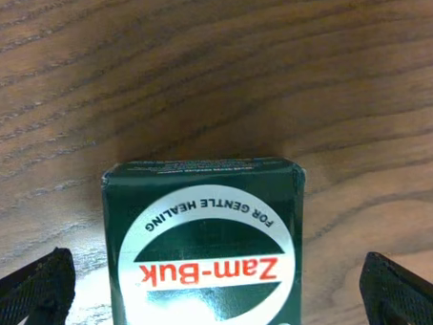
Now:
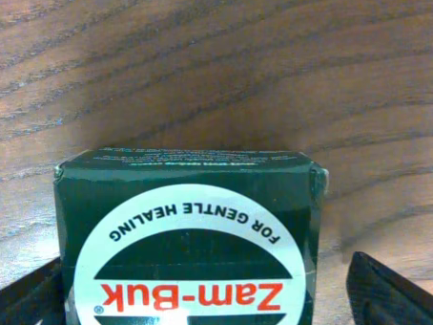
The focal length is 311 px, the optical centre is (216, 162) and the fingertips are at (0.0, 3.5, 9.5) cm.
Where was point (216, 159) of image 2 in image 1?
[222, 165]
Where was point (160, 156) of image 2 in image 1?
[178, 165]
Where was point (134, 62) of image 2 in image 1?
[152, 93]
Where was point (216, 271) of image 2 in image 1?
[227, 250]
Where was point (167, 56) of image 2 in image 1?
[178, 87]
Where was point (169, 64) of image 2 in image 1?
[179, 93]
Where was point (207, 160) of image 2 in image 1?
[215, 166]
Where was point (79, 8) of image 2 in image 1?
[108, 53]
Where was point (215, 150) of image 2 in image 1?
[219, 159]
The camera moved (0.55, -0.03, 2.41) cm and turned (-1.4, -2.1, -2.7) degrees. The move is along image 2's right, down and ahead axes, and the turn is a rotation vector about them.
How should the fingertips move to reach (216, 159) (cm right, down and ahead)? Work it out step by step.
Same point in image 1: (222, 165)
Lens distortion: small
With the camera's turn undone = (222, 165) rotated by (1.4, 2.1, 2.7) degrees = (233, 158)
Shift in x = 233 - 216 = 17 px
Pixels from centre = 233 - 216 = 17 px
Depth = (focal length * move right - pixels from centre * move ahead) / shift = (311 * 0.55 - 17 * 2.41) / 17 = (171.05 - 40.97) / 17 = 130.08 / 17 = 7.7 cm
Right of the camera = (x - centre x) * depth / focal length = (216 - 216) * 7.7 / 311 = 0.0 cm
Down from the camera = (y - centre y) * depth / focal length = (159 - 162) * 7.7 / 311 = -0.1 cm
From the fingertips = (right, down, depth) - fingertips = (0.0, -0.1, 7.7) - (0.0, 3.5, 9.5) = (0.0, -3.6, -1.8) cm
Would the fingertips close on that exact spot? no
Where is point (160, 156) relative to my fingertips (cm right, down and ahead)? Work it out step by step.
Same point in image 1: (178, 165)
Lens distortion: small
With the camera's turn undone = (178, 165) rotated by (1.4, 2.1, 2.7) degrees = (190, 156)
Shift in x = 190 - 160 = 30 px
Pixels from centre = 190 - 216 = -26 px
Depth = (focal length * move right - pixels from centre * move ahead) / shift = (311 * 0.55 - (-26) * 2.41) / 30 = (171.05 - (-62.66)) / 30 = 233.71 / 30 = 7.8 cm
Right of the camera = (x - centre x) * depth / focal length = (160 - 216) * 7.8 / 311 = -1.4 cm
Down from the camera = (y - centre y) * depth / focal length = (156 - 162) * 7.8 / 311 = -0.2 cm
From the fingertips = (right, down, depth) - fingertips = (-1.4, -0.2, 7.8) - (0.0, 3.5, 9.5) = (-1.4, -3.7, -1.7) cm
Would the fingertips close on that exact spot? no
